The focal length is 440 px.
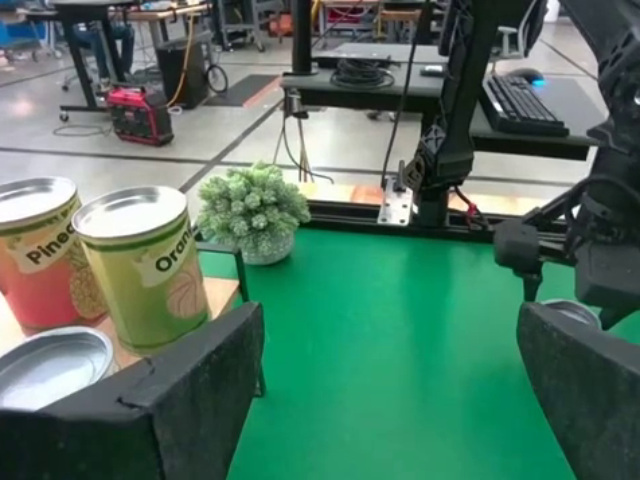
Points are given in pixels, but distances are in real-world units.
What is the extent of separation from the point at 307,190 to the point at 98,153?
3273 mm

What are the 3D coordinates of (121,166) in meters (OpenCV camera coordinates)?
(-1.473, -0.551, 3.371)

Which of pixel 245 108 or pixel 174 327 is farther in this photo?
pixel 245 108

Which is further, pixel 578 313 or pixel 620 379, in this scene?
pixel 578 313

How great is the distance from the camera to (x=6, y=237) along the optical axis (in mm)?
284

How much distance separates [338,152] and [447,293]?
9.399 ft

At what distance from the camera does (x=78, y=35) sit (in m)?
4.430

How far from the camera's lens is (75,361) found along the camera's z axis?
0.788 feet

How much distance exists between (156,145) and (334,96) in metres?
2.998

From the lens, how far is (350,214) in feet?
2.549

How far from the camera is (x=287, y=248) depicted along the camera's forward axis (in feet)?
2.151

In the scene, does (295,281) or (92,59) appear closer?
(295,281)

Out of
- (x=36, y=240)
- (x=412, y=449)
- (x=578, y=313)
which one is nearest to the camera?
(x=36, y=240)

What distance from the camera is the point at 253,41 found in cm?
610.2

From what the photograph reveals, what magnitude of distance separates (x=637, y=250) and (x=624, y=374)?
36.6cm

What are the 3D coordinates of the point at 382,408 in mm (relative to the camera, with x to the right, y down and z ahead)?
(65, 173, 441)

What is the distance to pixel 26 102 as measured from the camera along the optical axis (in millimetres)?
4761

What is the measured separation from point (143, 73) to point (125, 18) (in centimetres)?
55.7

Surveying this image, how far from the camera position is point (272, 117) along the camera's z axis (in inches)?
166.70

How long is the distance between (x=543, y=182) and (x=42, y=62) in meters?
5.832

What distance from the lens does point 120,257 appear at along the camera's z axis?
26.7 cm

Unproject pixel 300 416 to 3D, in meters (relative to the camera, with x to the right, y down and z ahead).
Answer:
(-0.019, 0.178, 0.440)

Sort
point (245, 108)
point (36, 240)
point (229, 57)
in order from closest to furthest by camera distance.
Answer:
point (36, 240) < point (245, 108) < point (229, 57)
